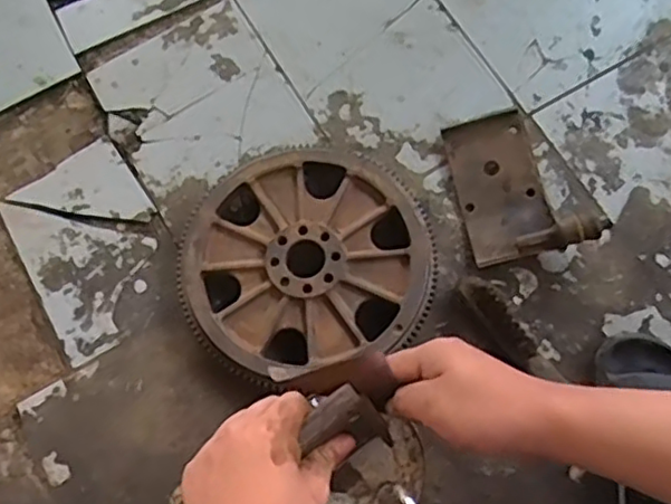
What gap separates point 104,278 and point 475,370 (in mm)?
580

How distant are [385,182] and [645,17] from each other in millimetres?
423

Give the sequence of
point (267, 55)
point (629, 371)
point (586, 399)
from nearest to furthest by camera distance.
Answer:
point (586, 399) < point (629, 371) < point (267, 55)

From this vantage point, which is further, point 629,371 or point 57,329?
point 57,329

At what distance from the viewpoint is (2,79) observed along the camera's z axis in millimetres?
961

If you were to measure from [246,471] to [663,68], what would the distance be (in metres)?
0.77

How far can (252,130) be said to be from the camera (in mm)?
945

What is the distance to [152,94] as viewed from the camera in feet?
3.16

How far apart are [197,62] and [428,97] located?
32.4 cm

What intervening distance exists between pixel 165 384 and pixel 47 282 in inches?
8.27

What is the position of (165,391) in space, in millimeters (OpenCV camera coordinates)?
(-209, 172, 848)

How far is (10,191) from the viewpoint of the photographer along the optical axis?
927 mm

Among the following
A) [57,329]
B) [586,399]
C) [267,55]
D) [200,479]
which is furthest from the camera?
[267,55]

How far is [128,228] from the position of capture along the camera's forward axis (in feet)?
2.99

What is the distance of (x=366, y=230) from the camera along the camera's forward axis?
2.830 ft

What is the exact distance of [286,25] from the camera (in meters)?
0.98

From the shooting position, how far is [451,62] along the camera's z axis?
953 millimetres

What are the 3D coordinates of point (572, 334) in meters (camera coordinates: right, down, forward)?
(0.283, 0.099, 0.844)

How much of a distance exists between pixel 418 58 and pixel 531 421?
2.090ft

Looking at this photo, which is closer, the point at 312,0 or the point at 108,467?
the point at 108,467

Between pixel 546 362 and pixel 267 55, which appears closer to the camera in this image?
pixel 546 362

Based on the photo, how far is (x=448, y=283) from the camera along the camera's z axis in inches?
33.96

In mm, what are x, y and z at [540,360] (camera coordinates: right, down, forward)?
(241, 127, 826)
